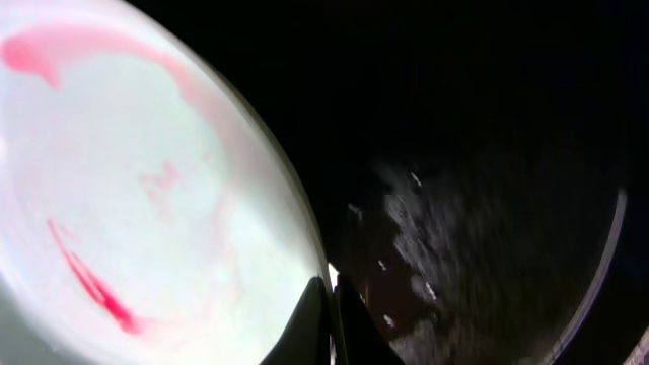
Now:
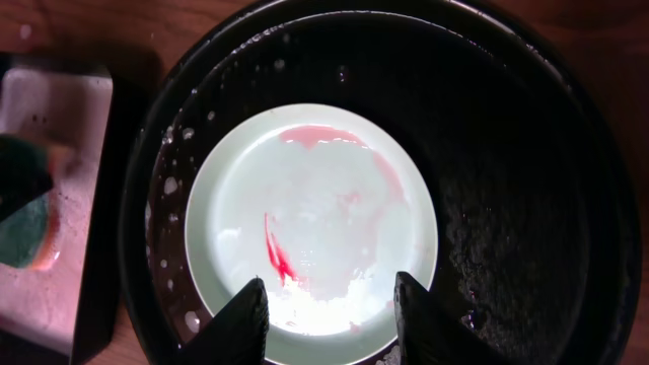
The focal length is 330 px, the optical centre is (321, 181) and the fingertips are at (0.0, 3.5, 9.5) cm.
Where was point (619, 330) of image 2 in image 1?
out of view
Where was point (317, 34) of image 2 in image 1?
out of view
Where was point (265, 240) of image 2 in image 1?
[68, 265]
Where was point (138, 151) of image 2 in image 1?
out of view
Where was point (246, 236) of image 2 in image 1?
[35, 263]
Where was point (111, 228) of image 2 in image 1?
out of view
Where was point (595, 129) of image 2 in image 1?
out of view
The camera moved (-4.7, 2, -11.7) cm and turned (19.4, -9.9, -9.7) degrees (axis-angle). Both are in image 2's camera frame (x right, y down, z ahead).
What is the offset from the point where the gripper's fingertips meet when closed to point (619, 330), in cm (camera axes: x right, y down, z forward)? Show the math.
Same point in image 1: out of view, so can't triangulate
Depth ≈ 18.1 cm
Right of the camera ≈ 16.5 cm
Down from the camera ≈ 8.3 cm
Offset = (right, down, depth) - fingertips = (16.5, 8.3, 18.1) - (0.0, 3.5, 9.5) = (16.5, 4.8, 8.6) cm
Would closing now pinch that exact spot? no
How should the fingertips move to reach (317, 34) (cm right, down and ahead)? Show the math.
Same point in image 1: out of view, so can't triangulate
Depth ≈ 25.1 cm
Right of the camera = (x - centre x) × depth / focal length = (317 - 321) × 25.1 / 330 = -0.3 cm
Down from the camera = (y - centre y) × depth / focal length = (34 - 181) × 25.1 / 330 = -11.2 cm
Offset = (right, down, depth) - fingertips = (-0.3, -11.2, 25.1) - (0.0, 3.5, 9.5) = (-0.3, -14.7, 15.6) cm
Would closing now pinch that exact spot? no
